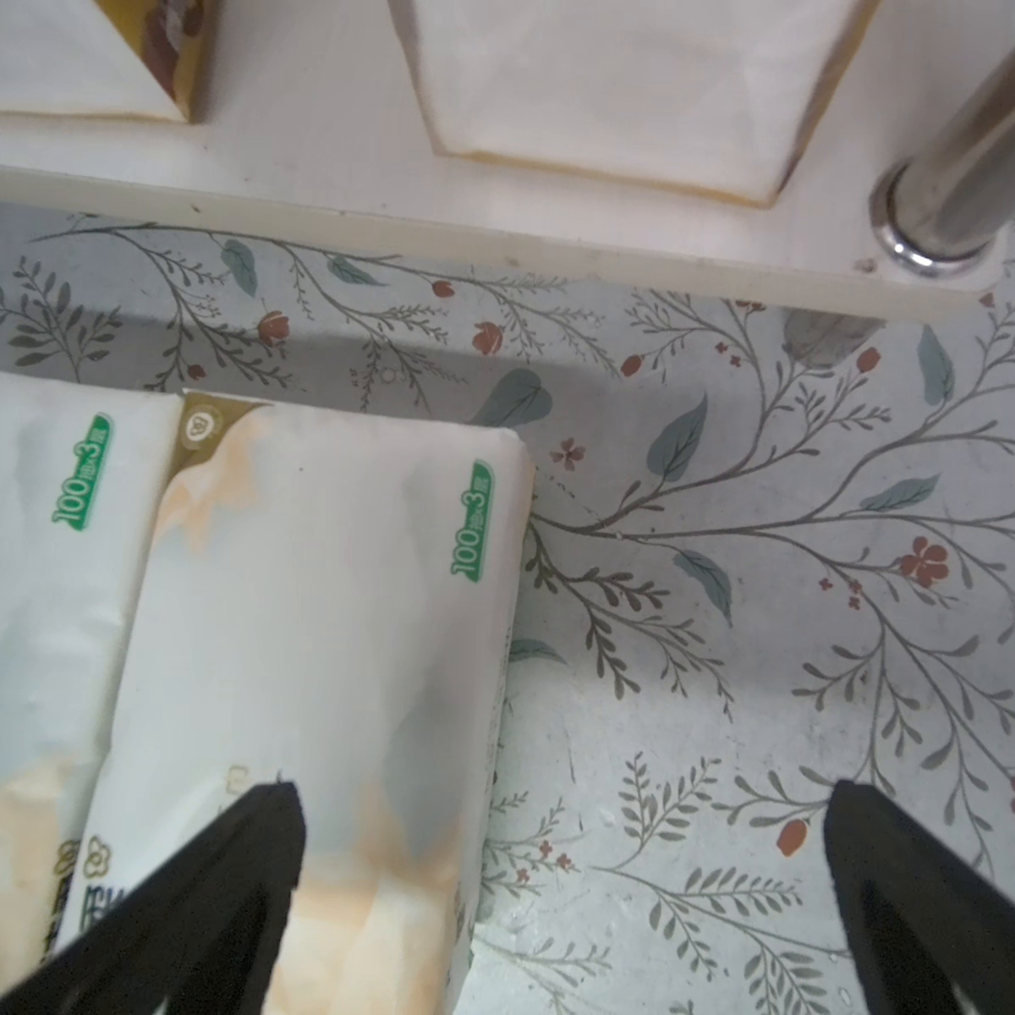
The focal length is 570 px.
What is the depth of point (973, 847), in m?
0.180
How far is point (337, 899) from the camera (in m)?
0.124
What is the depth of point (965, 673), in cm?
18.9
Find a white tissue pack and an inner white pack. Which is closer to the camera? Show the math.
White tissue pack: at (679, 93), depth ≈ 11.4 cm
Inner white pack: at (329, 589), depth ≈ 13.5 cm
Compare the depths: 11.4 < 13.5
Answer: white tissue pack
